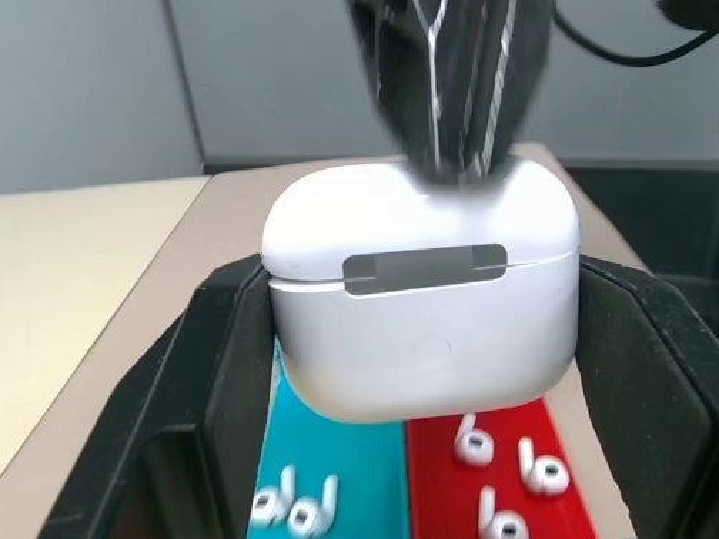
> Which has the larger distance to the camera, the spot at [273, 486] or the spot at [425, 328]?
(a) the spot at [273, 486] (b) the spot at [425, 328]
(a)
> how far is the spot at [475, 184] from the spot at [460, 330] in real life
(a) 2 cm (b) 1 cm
(a)
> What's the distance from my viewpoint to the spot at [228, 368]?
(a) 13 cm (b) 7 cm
(b)
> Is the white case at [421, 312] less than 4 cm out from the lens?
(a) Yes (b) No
(b)
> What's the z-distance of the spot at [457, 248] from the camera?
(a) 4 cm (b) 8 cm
(b)
